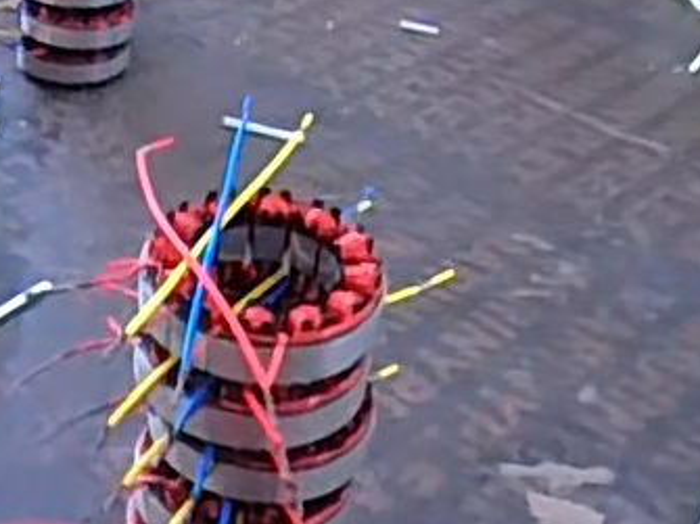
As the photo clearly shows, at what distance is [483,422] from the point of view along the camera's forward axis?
0.68m

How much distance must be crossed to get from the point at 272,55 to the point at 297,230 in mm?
575

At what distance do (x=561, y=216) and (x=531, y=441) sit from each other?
0.759 feet

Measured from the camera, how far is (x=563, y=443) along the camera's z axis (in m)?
0.67

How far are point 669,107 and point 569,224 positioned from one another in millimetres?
206

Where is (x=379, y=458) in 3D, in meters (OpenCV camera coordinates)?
(0.014, 0.098, 0.646)

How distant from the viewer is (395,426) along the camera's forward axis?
2.203 feet

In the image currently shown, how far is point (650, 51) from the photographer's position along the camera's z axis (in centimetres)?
107.6

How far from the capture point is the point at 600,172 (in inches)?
35.82

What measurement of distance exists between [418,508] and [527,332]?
0.16m

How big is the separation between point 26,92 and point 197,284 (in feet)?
1.78

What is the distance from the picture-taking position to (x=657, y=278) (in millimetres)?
807

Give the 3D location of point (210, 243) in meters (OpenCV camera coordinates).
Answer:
(-0.050, -0.007, 0.442)

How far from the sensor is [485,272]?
0.79 metres

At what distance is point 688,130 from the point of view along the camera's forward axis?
0.97 meters

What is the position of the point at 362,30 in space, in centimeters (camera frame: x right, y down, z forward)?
(1.1, -20.2, 107.4)

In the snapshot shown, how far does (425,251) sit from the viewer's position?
810 mm

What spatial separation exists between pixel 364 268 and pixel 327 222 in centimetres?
2.9
